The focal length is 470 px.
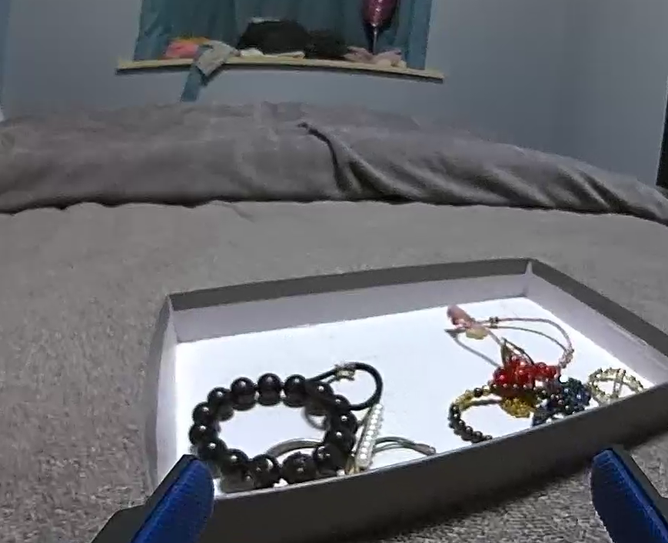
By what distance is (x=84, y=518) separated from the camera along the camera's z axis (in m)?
0.161

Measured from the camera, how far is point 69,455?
19.8cm

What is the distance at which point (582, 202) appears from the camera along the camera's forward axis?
2.592 feet

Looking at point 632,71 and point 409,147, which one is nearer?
point 409,147

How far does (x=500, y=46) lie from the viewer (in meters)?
2.254

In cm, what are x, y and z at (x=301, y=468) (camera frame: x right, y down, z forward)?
(-1.5, 7.8, 17.8)

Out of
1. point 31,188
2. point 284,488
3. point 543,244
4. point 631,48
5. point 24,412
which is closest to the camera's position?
point 284,488

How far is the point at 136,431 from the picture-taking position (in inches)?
8.69

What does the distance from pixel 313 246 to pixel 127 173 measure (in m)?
0.409

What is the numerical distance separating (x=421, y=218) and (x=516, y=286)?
29.8cm

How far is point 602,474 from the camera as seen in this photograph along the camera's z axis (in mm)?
91

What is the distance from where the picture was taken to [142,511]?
8.3cm

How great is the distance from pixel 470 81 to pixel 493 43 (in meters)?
0.261

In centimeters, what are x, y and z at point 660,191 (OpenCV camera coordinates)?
(119.7, -33.8, 144.7)

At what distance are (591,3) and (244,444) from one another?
2.709 metres

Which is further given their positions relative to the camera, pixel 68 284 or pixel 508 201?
pixel 508 201

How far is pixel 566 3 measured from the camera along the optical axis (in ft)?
7.166

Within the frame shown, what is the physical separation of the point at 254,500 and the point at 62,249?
493 millimetres

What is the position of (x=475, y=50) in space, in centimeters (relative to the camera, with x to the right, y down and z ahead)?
(70.5, -119.8, 225.1)

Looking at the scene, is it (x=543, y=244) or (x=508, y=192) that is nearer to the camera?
(x=543, y=244)

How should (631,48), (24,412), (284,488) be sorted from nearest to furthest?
1. (284,488)
2. (24,412)
3. (631,48)

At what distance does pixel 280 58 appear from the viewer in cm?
215.5

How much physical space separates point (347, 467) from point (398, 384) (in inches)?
3.16
